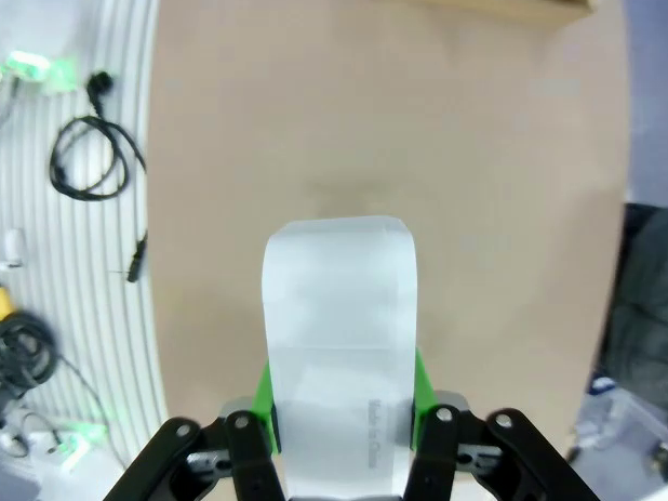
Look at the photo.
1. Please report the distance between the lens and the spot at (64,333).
about 56.8 centimeters
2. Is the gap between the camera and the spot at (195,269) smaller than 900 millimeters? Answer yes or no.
yes
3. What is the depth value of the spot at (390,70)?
about 38.7 centimeters
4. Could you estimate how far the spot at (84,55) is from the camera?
about 47.7 centimeters
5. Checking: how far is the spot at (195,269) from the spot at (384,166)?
about 23.5 centimeters
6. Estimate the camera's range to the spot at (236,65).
about 37.9 centimeters
